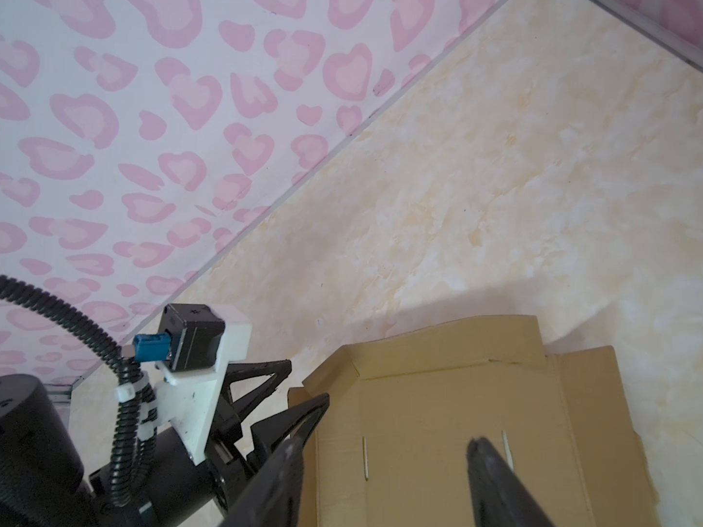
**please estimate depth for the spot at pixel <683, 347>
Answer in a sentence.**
In this image, the depth of the spot at pixel <683, 347> is roughly 0.227m.

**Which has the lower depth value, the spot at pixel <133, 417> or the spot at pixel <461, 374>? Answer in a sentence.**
Between the spot at pixel <133, 417> and the spot at pixel <461, 374>, the one more in the foreground is the spot at pixel <133, 417>.

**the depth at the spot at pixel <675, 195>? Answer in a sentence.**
In camera coordinates, the spot at pixel <675, 195> has a depth of 0.256m.

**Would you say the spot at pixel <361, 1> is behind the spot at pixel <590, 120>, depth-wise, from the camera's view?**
yep

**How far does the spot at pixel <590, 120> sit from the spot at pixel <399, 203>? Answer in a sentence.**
Measured point to point, the spot at pixel <399, 203> and the spot at pixel <590, 120> are 0.219m apart.

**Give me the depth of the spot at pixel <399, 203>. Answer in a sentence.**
The distance from the camera to the spot at pixel <399, 203> is 0.419m.

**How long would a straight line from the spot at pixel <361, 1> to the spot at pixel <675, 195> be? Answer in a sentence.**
The distance from the spot at pixel <361, 1> to the spot at pixel <675, 195> is 0.388m.

